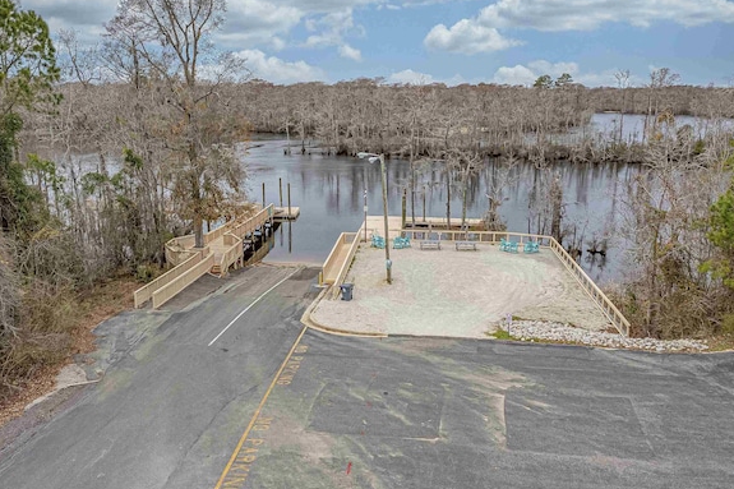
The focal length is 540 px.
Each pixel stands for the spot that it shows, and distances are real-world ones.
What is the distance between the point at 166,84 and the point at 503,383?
22493 mm

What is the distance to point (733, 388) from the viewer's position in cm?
1353

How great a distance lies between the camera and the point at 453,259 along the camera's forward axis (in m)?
26.9

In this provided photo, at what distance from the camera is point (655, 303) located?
19467 mm

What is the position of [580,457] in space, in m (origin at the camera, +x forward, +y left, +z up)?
(11.04, -4.29, -4.29)

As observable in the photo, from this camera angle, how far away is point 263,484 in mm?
10384

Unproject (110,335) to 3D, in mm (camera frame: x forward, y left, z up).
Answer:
(17733, 8394, -2963)

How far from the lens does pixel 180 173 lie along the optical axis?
2642cm

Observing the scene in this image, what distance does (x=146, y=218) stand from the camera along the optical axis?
26.0 metres

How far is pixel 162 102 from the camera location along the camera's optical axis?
30.0m

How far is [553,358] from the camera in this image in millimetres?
15475

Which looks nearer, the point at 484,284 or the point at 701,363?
the point at 701,363

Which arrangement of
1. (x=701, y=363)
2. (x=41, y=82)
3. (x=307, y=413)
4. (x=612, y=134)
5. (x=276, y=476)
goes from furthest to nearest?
(x=612, y=134), (x=41, y=82), (x=701, y=363), (x=307, y=413), (x=276, y=476)

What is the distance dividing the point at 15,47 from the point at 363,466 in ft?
61.4

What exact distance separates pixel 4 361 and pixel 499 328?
14.5 metres

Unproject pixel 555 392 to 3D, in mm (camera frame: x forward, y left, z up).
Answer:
(13513, -4661, -3652)

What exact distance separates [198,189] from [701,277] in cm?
2286

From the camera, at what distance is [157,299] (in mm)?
20337

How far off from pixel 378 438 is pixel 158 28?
2350 centimetres

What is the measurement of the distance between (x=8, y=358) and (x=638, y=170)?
66076 mm

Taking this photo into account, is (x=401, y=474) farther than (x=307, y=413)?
No

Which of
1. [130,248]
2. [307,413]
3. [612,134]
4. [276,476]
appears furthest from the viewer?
[612,134]

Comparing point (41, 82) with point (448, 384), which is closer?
point (448, 384)
